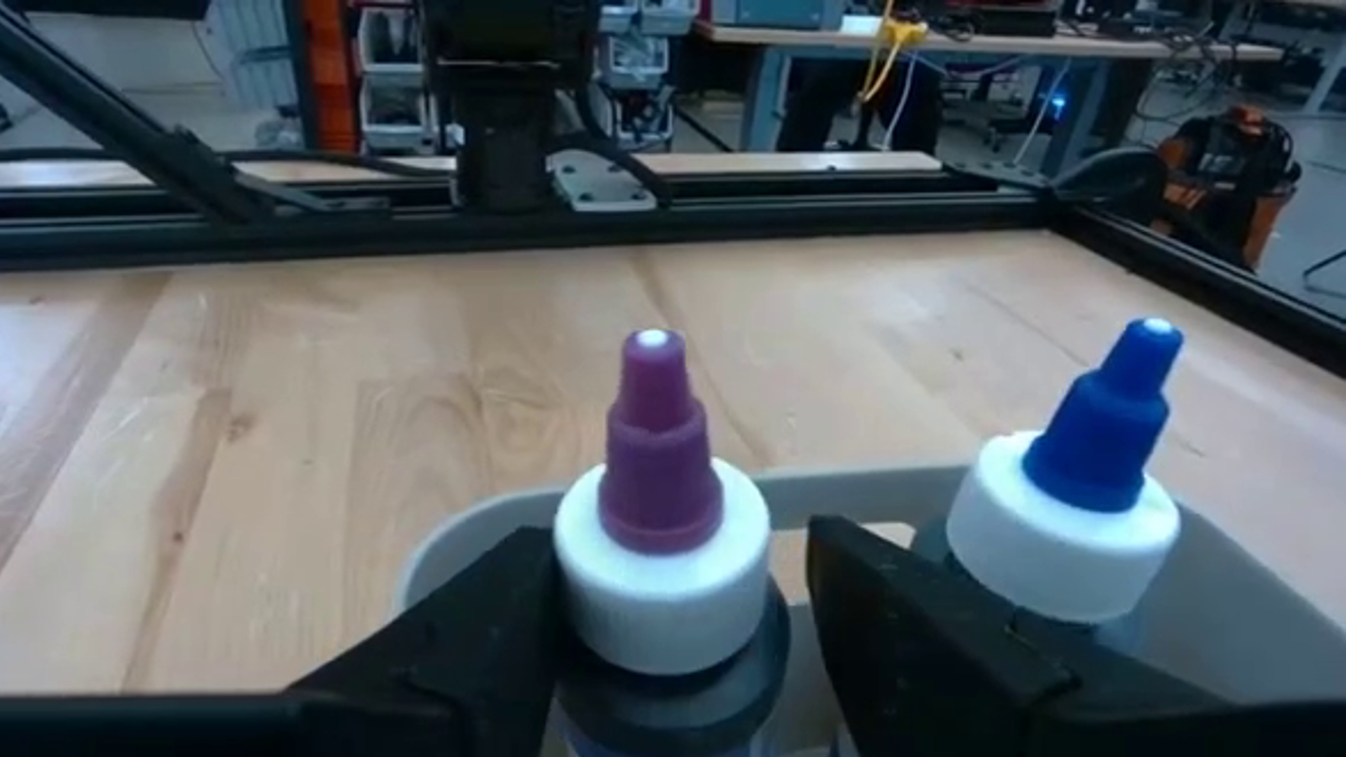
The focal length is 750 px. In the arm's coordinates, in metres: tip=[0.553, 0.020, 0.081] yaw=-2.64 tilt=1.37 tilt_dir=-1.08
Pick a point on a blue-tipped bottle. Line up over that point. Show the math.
Blue-tipped bottle: pixel (1074, 498)
Spot straight below the gripper: (687, 543)
Error right in the picture: about 0.052 m
Error up in the picture: about -0.003 m
Picture right, in the arm's axes = (cos(yaw), sin(yaw)) = (cos(-2.64), sin(-2.64)) = (-0.877, -0.481)
Picture up, in the arm's axes = (-sin(yaw), cos(yaw)) = (0.481, -0.877)
Move = error right * picture right + error up * picture up = 0.052 * (-0.877, -0.481) + (-0.003) * (0.481, -0.877) = (-0.047, -0.022) m
Goal = tip + move = (0.553, 0.020) + (-0.047, -0.022) = (0.506, -0.002) m
Length of the move = sqrt((-0.047)^2 + (-0.022)^2) = 0.052 m
Lined up already (within 0.02 m)? 0.052 >= 0.02, so no
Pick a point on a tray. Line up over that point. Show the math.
Tray: pixel (462, 540)
Spot straight below the gripper: (687, 543)
Error right in the picture: about -0.035 m
Error up in the picture: about 0.008 m
Picture right, in the arm's axes = (cos(yaw), sin(yaw)) = (cos(-2.64), sin(-2.64)) = (-0.877, -0.481)
Picture up, in the arm's axes = (-sin(yaw), cos(yaw)) = (0.481, -0.877)
Move = error right * picture right + error up * picture up = -0.035 * (-0.877, -0.481) + 0.008 * (0.481, -0.877) = (0.035, 0.010) m
Goal = tip + move = (0.553, 0.020) + (0.035, 0.010) = (0.588, 0.030) m
Length of the move = sqrt(0.035^2 + 0.010^2) = 0.036 m
Lined up already (within 0.02 m)? 0.036 >= 0.02, so no
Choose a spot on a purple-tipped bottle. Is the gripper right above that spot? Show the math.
Purple-tipped bottle: pixel (659, 533)
Spot straight below the gripper: (687, 543)
Error right in the picture: about -0.006 m
Error up in the picture: about -0.016 m
Picture right, in the arm's axes = (cos(yaw), sin(yaw)) = (cos(-2.64), sin(-2.64)) = (-0.877, -0.481)
Picture up, in the arm's axes = (-sin(yaw), cos(yaw)) = (0.481, -0.877)
Move = error right * picture right + error up * picture up = -0.006 * (-0.877, -0.481) + (-0.016) * (0.481, -0.877) = (-0.002, 0.017) m
Goal = tip + move = (0.553, 0.020) + (-0.002, 0.017) = (0.551, 0.037) m
Length of the move = sqrt((-0.002)^2 + 0.017^2) = 0.017 m
Lined up (within 0.02 m)? 0.017 < 0.02, so yes
